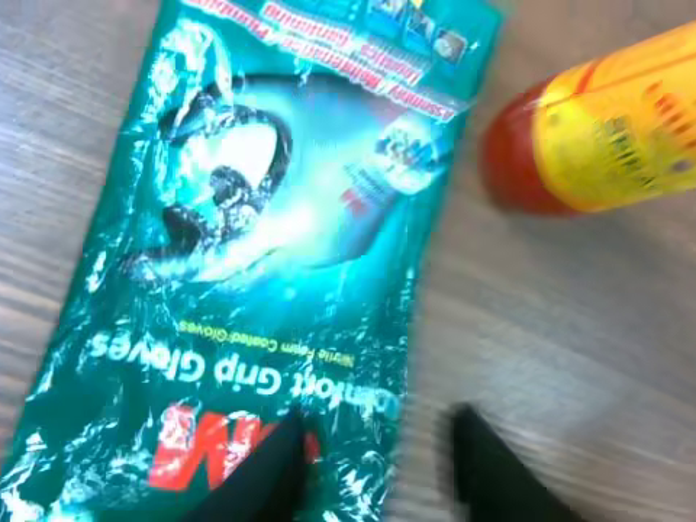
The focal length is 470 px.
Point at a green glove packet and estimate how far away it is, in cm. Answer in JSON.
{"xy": [255, 248], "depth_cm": 17.9}
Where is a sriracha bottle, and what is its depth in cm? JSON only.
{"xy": [647, 103], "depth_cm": 14.6}
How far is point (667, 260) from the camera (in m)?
0.276
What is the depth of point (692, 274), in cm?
28.3
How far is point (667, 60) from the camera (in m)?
0.141
